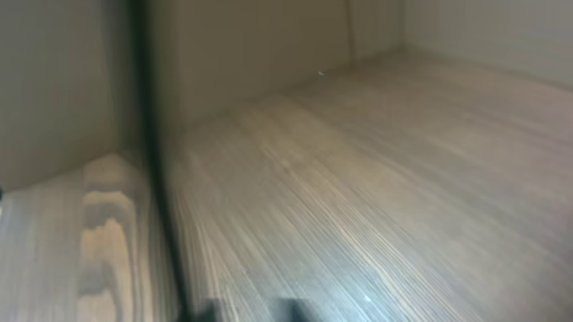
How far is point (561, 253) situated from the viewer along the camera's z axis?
0.341m

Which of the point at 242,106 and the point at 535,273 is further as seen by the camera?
the point at 242,106

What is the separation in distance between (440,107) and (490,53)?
0.144m

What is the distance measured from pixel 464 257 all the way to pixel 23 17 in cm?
62.1

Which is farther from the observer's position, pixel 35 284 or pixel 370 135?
pixel 370 135

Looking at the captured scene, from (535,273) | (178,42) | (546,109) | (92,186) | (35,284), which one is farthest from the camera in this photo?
(178,42)

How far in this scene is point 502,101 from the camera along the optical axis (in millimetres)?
560

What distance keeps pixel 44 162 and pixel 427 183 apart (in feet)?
1.926

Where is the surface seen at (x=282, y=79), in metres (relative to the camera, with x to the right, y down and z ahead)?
(-0.009, -0.149, 0.733)

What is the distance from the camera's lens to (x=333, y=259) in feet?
1.245

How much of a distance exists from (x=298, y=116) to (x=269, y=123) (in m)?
0.047

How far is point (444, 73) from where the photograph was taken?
0.670 meters

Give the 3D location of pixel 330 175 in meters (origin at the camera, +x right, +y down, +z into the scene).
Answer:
(0.052, 0.018, 0.495)

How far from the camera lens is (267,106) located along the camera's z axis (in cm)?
70.1

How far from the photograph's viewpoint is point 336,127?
590mm

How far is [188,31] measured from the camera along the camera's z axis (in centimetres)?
63.0

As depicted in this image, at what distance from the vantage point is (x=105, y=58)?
59.8cm

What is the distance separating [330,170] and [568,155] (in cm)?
25.1

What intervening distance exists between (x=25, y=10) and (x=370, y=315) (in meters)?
0.585

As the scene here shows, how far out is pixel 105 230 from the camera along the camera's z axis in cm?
48.9

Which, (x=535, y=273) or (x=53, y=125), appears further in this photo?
(x=53, y=125)

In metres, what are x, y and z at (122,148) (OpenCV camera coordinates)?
(-0.286, -0.023, 0.673)

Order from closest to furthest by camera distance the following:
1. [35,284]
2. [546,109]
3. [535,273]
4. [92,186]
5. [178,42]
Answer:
[535,273]
[35,284]
[546,109]
[92,186]
[178,42]
